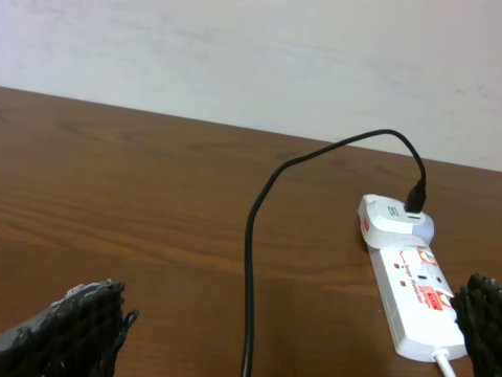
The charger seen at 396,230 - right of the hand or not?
Yep.
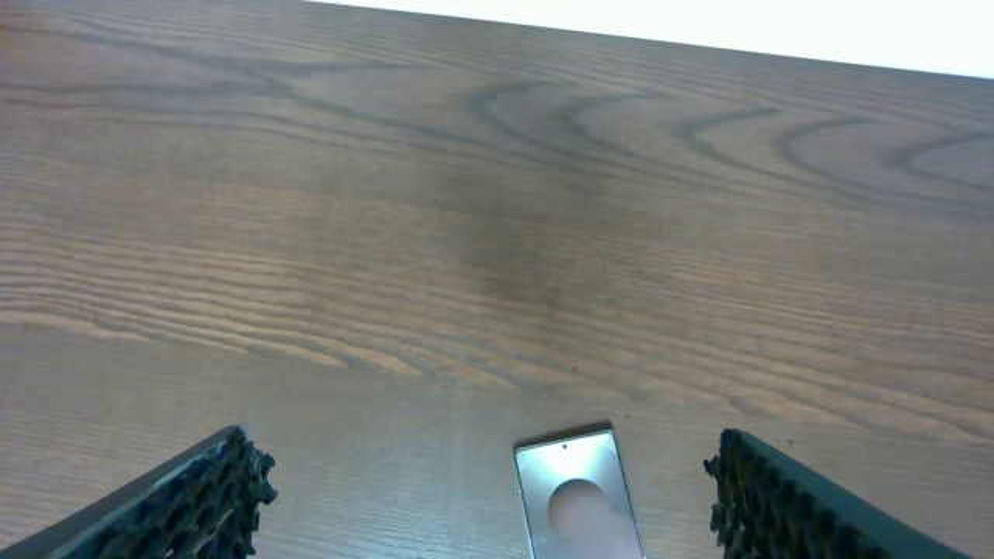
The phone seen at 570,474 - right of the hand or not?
Yep.
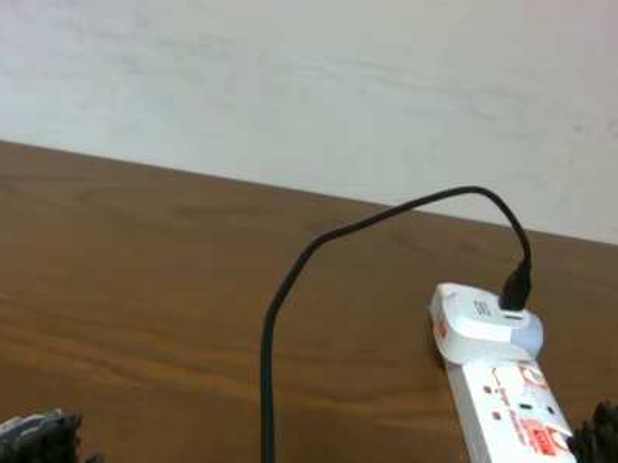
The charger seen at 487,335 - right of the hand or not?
Yep.
